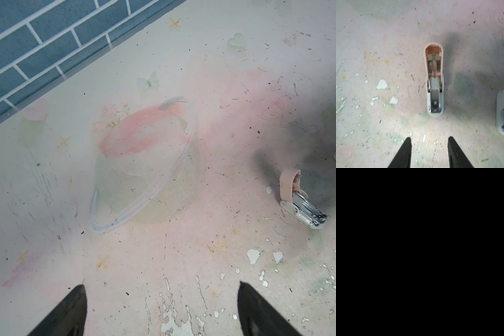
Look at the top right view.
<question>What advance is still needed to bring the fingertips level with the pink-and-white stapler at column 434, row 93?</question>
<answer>6.9 cm</answer>
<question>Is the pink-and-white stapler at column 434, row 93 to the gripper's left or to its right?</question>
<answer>right</answer>
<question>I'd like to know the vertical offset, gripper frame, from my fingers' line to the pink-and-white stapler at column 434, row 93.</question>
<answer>1.2 cm up</answer>
